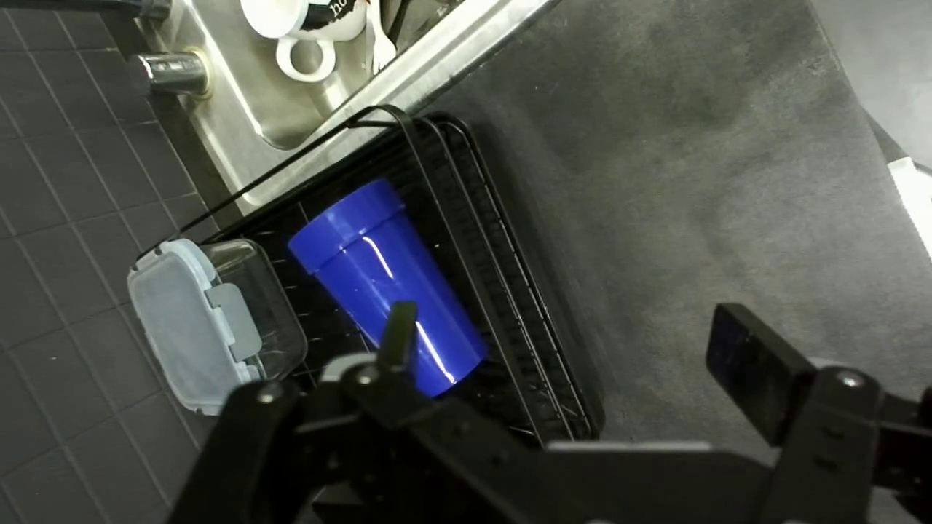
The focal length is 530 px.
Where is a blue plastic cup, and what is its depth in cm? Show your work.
Location: (394, 269)
Opposite edges: (332, 205), (458, 382)
Size in the image = √((458 − 332)² + (382 − 205)²) = 217 px
Actual size ≈ 15.1 cm
Depth = focal length × actual size ÷ size in the image = 530 × 15.1 ÷ 217 = 36.9 cm
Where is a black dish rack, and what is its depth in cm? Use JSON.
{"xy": [502, 292], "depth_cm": 40.6}
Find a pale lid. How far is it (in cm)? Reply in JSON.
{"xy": [186, 327], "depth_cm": 45.9}
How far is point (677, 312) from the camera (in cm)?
38.7
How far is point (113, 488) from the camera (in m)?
0.50
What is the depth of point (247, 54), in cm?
61.5
